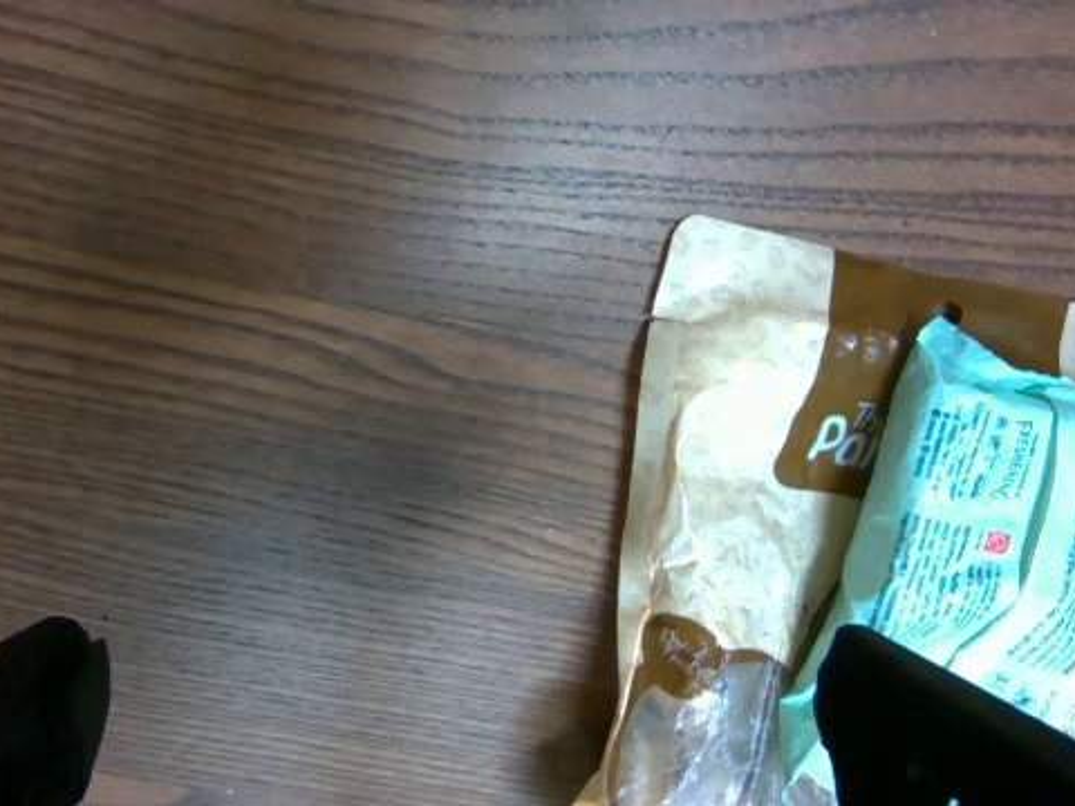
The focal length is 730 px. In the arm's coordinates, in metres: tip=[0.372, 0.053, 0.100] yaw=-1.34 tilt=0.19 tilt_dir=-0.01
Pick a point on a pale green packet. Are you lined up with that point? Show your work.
Pale green packet: at (1002, 560)
Spot straight below the gripper: (422, 423)
Gap right in the picture: about 0.140 m
Gap up in the picture: about -0.024 m
Picture right, in the arm's axes = (cos(yaw), sin(yaw)) = (cos(-1.34), sin(-1.34)) = (0.229, -0.973)
Picture up, in the arm's axes = (-sin(yaw), cos(yaw)) = (0.973, 0.229)
Move = gap right * picture right + gap up * picture up = 0.140 * (0.229, -0.973) + (-0.024) * (0.973, 0.229) = (0.009, -0.142) m
Goal = tip + move = (0.372, 0.053) + (0.009, -0.142) = (0.381, -0.089) m
Length of the move = sqrt(0.009^2 + (-0.142)^2) = 0.142 m
Lined up (within 0.02 m)? 0.142 >= 0.02, so no
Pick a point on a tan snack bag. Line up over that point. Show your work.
Tan snack bag: at (787, 323)
Spot straight below the gripper: (422, 423)
Gap right in the picture: about 0.094 m
Gap up in the picture: about 0.029 m
Picture right, in the arm's axes = (cos(yaw), sin(yaw)) = (cos(-1.34), sin(-1.34)) = (0.229, -0.973)
Picture up, in the arm's axes = (-sin(yaw), cos(yaw)) = (0.973, 0.229)
Move = gap right * picture right + gap up * picture up = 0.094 * (0.229, -0.973) + 0.029 * (0.973, 0.229) = (0.050, -0.085) m
Goal = tip + move = (0.372, 0.053) + (0.050, -0.085) = (0.422, -0.032) m
Length of the move = sqrt(0.050^2 + (-0.085)^2) = 0.099 m
Lined up before the move (within 0.02 m)? 0.099 >= 0.02, so no
